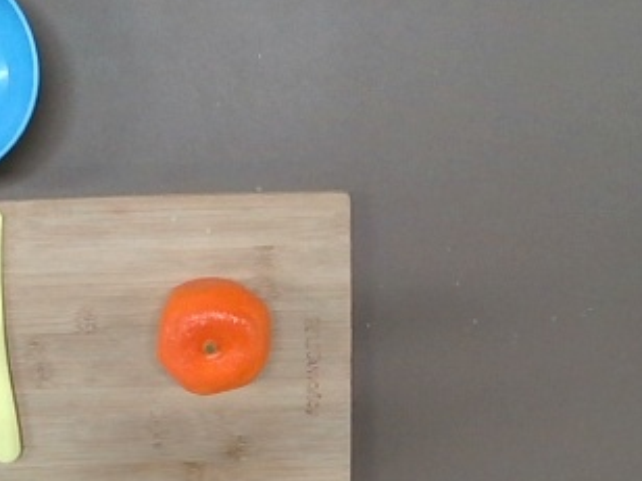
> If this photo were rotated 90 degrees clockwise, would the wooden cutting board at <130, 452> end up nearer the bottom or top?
Top.
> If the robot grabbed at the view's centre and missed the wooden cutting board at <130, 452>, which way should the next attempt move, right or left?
Left.
